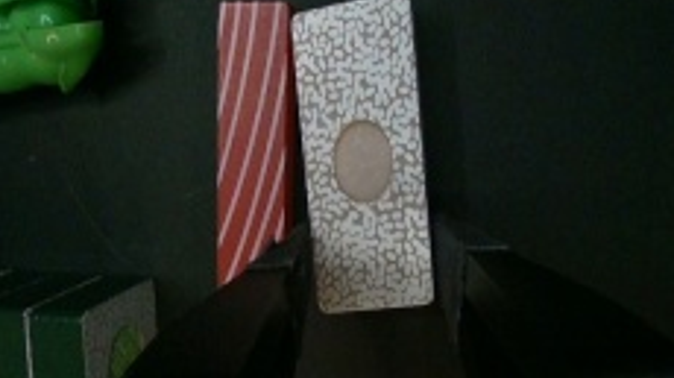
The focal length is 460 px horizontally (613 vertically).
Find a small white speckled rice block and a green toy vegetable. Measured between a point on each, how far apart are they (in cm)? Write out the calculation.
Small white speckled rice block: at (361, 153), depth ~ 13.9 cm
Green toy vegetable: at (33, 30), depth ~ 14.6 cm
Difference across the image ~ 10.9 cm
Depth difference = 14.6 - 13.9 = 0.7 cm
Distance = sqrt(difference across the image**2 + depth difference**2) = sqrt(10.9**2 + 0.7**2) = 10.9 cm
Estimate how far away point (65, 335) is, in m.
0.142
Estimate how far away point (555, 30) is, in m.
0.151
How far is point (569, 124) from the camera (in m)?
0.152
